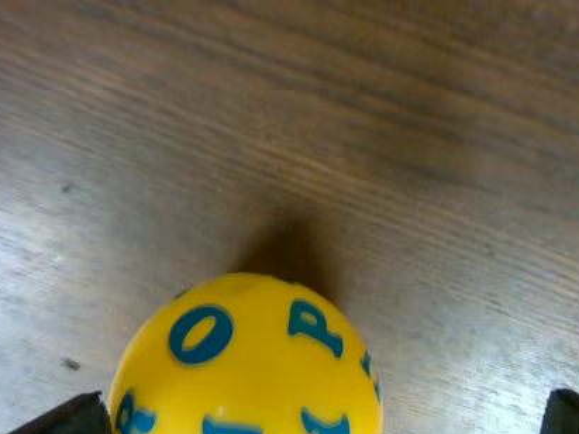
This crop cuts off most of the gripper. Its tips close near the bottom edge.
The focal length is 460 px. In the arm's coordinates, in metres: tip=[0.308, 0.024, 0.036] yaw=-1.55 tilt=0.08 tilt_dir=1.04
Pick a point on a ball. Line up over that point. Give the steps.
Ball: at (245, 395)
Spot straight below the gripper: (325, 416)
Offset right in the picture ≈ -0.015 m
Offset up in the picture ≈ 0.011 m
Picture right, in the arm's axes = (cos(yaw), sin(yaw)) = (cos(-1.55), sin(-1.55)) = (0.021, -1.000)
Picture up, in the arm's axes = (-sin(yaw), cos(yaw)) = (1.000, 0.021)
Move = offset right · picture right + offset up · picture up = -0.015 · (0.021, -1.000) + 0.011 · (1.000, 0.021) = (0.011, 0.015) m
Target = tip + move = (0.308, 0.024) + (0.011, 0.015) = (0.319, 0.039) m
Distance to move = √(0.011² + 0.015²) = 0.019 m
Lined up before the move (within 0.02 m)? 0.019 < 0.02, so yes
